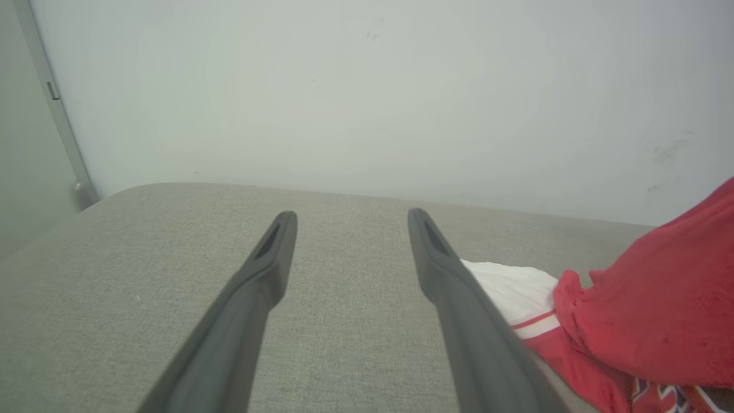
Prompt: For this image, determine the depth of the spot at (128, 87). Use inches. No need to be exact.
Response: Close to 23 inches.

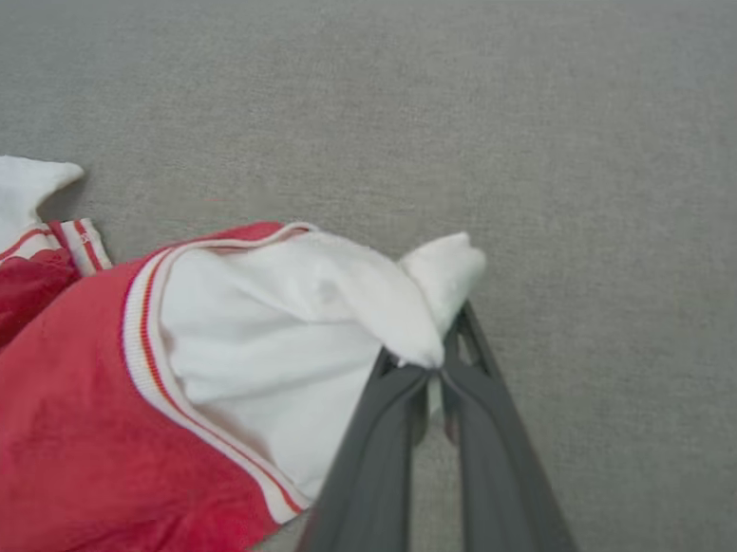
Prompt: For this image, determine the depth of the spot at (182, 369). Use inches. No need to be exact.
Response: Close to 5 inches.

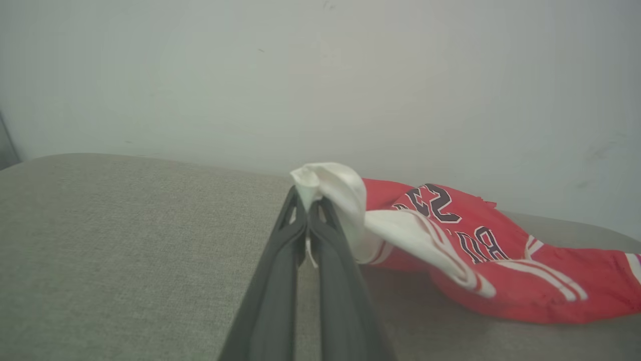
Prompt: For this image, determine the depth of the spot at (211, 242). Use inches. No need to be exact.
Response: Close to 9 inches.

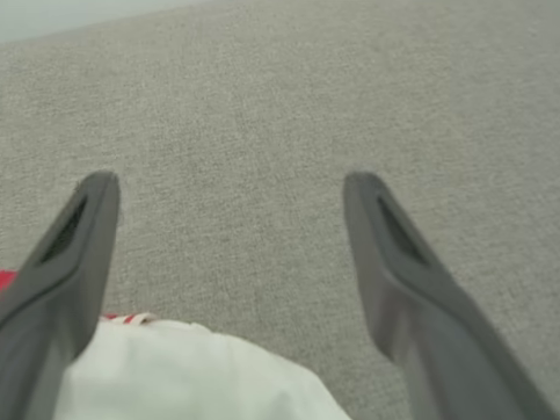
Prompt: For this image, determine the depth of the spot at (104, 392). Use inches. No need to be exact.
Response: Close to 6 inches.

